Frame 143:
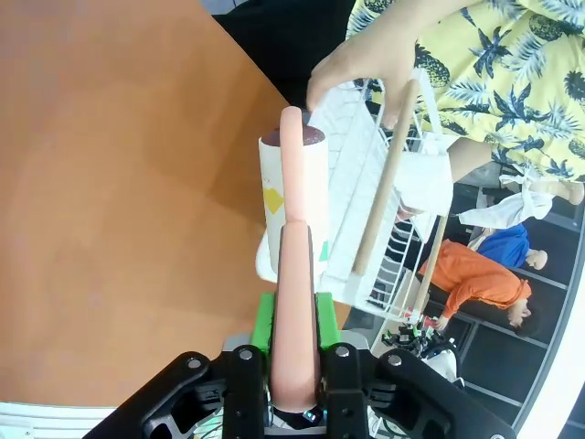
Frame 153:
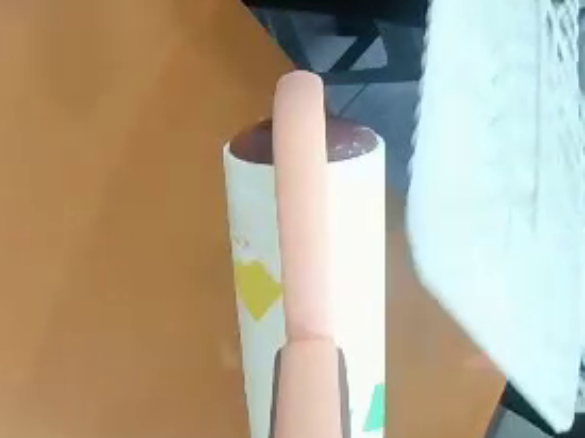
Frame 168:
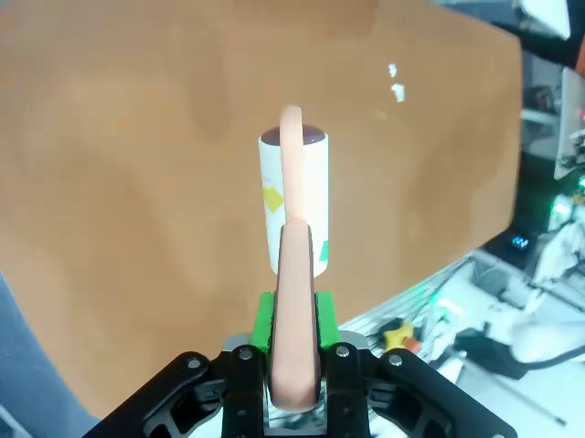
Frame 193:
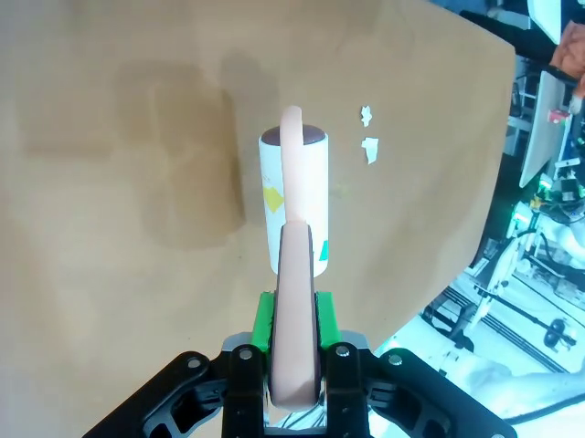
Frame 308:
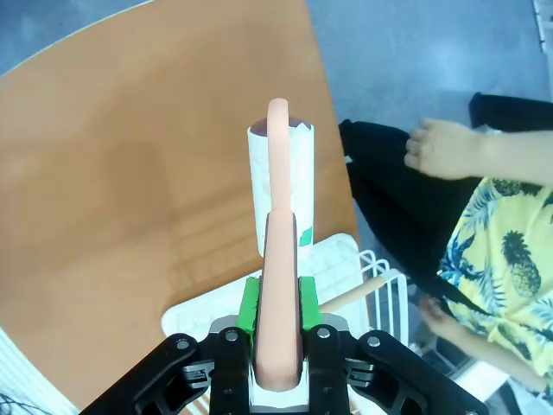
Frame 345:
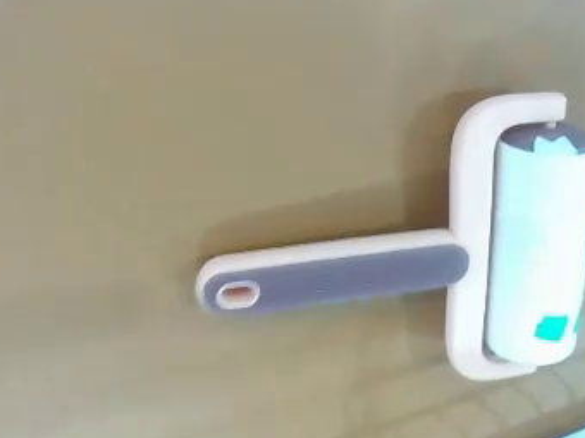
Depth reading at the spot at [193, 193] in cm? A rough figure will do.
approximately 25 centimetres
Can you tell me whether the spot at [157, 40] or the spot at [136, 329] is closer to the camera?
the spot at [157, 40]
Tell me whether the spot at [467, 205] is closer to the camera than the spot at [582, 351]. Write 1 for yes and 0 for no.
1
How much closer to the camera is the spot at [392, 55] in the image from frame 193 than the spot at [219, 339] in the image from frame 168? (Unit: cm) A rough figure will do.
16 centimetres
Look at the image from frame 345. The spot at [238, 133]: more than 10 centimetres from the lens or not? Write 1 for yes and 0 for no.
1
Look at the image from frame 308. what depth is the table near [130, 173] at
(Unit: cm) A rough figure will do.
approximately 34 centimetres
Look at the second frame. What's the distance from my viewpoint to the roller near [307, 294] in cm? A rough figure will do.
approximately 17 centimetres
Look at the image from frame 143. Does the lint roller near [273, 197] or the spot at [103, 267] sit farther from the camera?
the spot at [103, 267]
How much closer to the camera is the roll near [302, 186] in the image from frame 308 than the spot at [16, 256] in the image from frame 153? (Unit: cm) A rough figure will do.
24 centimetres
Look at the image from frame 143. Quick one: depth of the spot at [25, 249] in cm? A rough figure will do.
approximately 28 centimetres
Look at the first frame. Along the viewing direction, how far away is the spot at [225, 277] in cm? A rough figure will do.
approximately 56 centimetres
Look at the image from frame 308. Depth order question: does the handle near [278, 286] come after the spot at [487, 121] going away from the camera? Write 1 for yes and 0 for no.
0
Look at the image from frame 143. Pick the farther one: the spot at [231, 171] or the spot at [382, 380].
the spot at [231, 171]
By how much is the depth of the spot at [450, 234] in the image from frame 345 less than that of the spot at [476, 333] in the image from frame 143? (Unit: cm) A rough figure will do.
380 centimetres
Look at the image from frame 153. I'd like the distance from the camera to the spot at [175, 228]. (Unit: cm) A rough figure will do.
approximately 53 centimetres
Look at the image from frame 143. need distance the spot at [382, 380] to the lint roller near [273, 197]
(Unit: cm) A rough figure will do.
approximately 13 centimetres
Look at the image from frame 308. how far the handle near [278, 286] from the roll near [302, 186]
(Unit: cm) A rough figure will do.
approximately 8 centimetres
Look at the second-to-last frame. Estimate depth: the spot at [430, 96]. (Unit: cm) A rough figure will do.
approximately 144 centimetres
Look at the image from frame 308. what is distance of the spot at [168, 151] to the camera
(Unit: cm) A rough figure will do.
approximately 35 centimetres
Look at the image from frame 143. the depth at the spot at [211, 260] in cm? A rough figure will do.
approximately 52 centimetres
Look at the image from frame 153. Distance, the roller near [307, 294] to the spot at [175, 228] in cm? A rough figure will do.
approximately 37 centimetres
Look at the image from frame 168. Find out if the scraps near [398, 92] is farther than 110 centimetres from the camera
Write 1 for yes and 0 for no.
0
